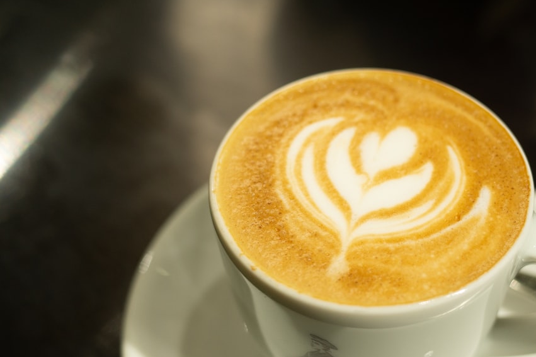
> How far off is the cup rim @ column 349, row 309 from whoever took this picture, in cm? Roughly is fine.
22 cm
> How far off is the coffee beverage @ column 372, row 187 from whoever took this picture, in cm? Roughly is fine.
25 cm
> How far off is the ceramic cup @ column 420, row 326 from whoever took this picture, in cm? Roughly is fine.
22 cm
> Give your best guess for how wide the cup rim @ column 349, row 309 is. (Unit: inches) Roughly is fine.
3 in
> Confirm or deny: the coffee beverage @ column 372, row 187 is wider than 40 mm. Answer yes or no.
yes
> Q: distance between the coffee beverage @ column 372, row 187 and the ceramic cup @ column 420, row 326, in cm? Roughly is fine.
5 cm
